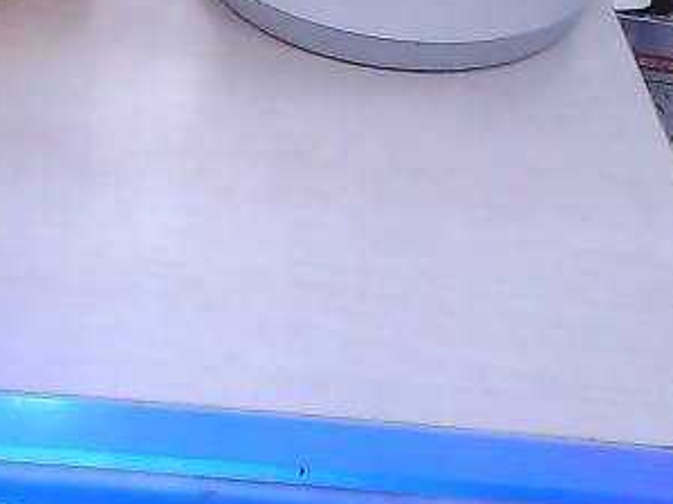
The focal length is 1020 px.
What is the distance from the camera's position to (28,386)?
0.981 feet

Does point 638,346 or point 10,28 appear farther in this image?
point 10,28

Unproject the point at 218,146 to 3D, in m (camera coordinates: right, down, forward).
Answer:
(-0.046, -0.041, 0.391)

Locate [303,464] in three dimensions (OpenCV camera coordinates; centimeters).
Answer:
(-1.0, 6.4, 31.6)

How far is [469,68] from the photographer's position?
0.447 metres

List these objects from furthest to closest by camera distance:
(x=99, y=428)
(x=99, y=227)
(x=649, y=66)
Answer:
(x=649, y=66), (x=99, y=227), (x=99, y=428)

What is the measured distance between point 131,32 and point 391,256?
0.566ft

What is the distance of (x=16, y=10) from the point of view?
447mm

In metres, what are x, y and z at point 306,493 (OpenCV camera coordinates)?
(-0.010, 0.077, 0.335)

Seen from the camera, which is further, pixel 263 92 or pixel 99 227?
pixel 263 92

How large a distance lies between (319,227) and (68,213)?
89 mm

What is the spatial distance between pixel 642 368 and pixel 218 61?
0.215 metres

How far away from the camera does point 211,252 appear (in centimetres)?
34.9

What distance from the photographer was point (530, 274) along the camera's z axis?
1.178 ft

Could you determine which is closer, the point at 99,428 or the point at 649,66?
the point at 99,428

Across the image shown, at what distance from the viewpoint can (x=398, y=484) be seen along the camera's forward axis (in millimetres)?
329

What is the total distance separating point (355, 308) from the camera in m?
0.337

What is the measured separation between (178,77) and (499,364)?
7.32 inches

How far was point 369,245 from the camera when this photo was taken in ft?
1.182

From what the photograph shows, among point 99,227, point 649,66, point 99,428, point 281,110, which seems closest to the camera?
point 99,428

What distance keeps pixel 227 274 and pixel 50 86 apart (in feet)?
0.422

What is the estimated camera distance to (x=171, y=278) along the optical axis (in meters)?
0.337

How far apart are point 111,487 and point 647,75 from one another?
43.89 inches
